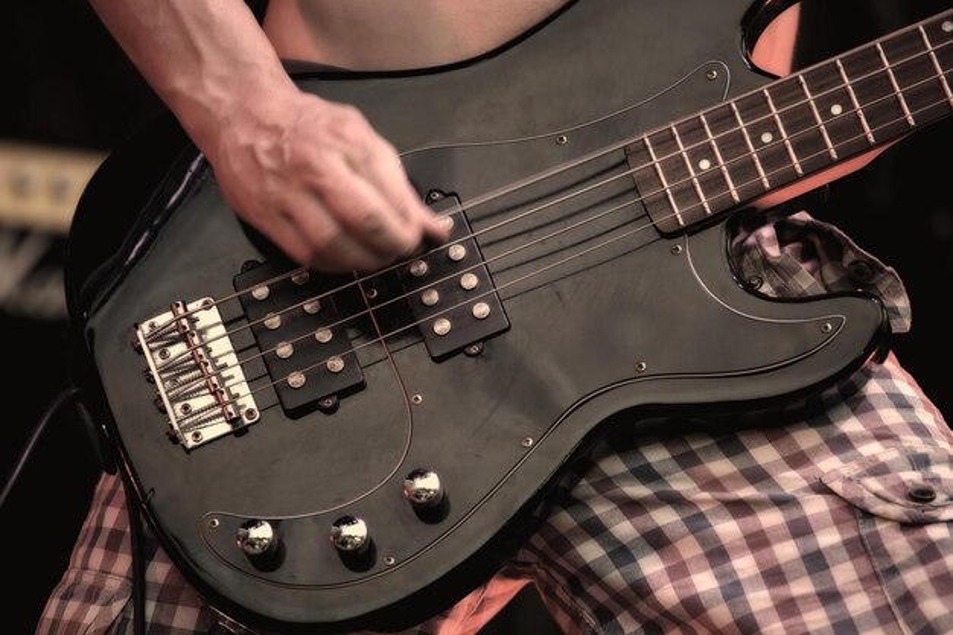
How long would the fret wire @ (664, 181) be if I held it up to a ruler, in cm? Number only.
5.8

Report the point-to-point distance between the fret wire @ (664, 181) and the guitar string @ (585, 160). Measure in cm. Number only.
4.9

